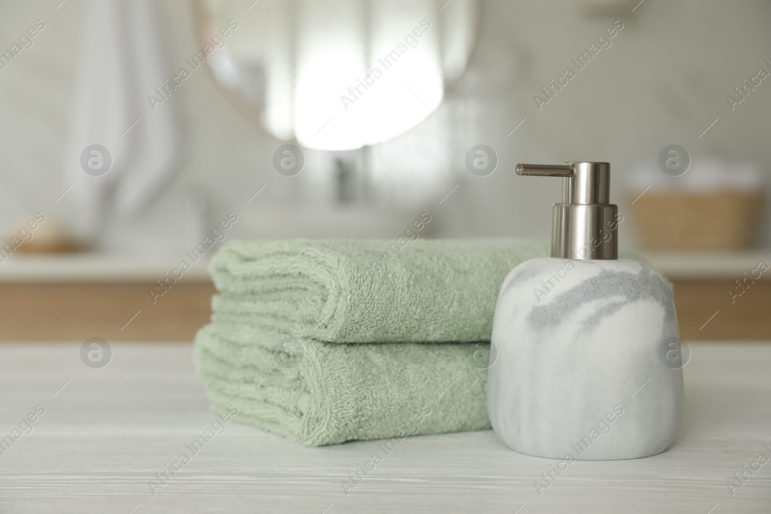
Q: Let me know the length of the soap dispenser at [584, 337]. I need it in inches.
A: around 6.1 inches
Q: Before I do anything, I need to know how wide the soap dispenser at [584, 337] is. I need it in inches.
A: around 3.8 inches
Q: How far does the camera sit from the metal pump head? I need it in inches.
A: around 22.3 inches
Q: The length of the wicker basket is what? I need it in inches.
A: around 8.3 inches
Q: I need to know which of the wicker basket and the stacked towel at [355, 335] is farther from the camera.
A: the wicker basket
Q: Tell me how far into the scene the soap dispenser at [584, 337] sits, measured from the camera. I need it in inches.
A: around 21.6 inches
